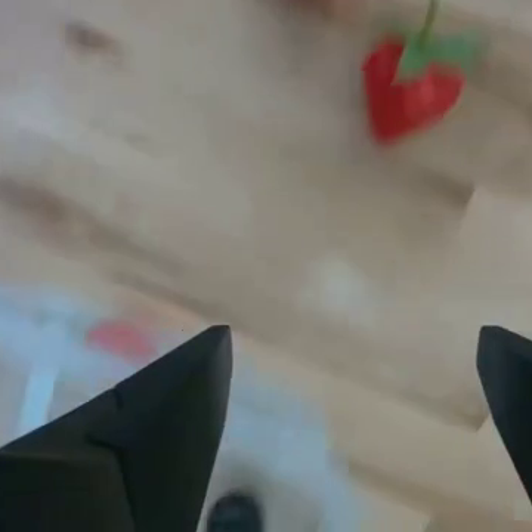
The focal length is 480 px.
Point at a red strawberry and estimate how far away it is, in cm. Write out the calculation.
Location: (411, 84)
Edge pixels: (383, 40), (443, 114)
Apparent size = sqrt((443 - 383)^2 + (114 - 40)^2) = 95 px
Real size ≈ 2.9 cm
Distance = focal length * real size / apparent size = 480 * 2.9 / 95 = 14.7 cm
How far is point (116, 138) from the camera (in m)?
0.185
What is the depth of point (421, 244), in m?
0.181
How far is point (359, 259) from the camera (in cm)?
18.4
